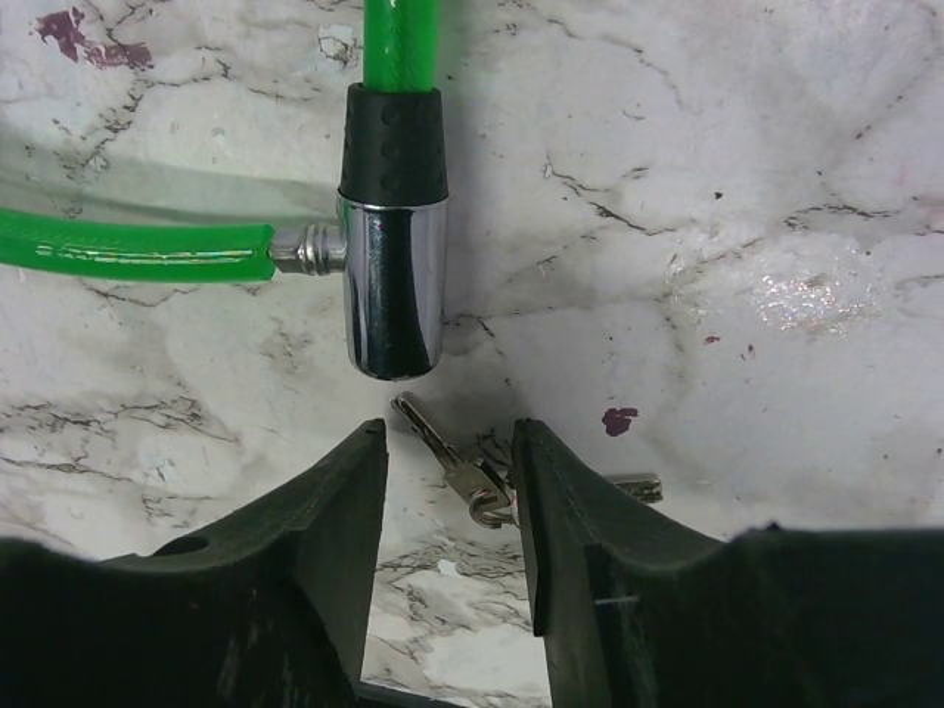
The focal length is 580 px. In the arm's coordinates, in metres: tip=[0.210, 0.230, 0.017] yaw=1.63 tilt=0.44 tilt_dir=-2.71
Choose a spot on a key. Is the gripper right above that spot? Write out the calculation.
Key: at (474, 478)
Where the gripper would land: (458, 422)
Offset right in the image ≈ 0.004 m
Offset up in the image ≈ -0.018 m
Image right, in the arm's axes = (cos(yaw), sin(yaw)) = (cos(1.63), sin(1.63)) = (-0.059, 0.998)
Image up, in the arm's axes = (-sin(yaw), cos(yaw)) = (-0.998, -0.059)
Move = offset right · image right + offset up · image up = 0.004 · (-0.059, 0.998) + (-0.018) · (-0.998, -0.059) = (0.018, 0.005) m
New position = tip + move = (0.210, 0.230) + (0.018, 0.005) = (0.228, 0.235) m
Distance to move = √(0.018² + 0.005²) = 0.019 m
Lined up (within 0.02 m)? 0.019 < 0.02, so yes
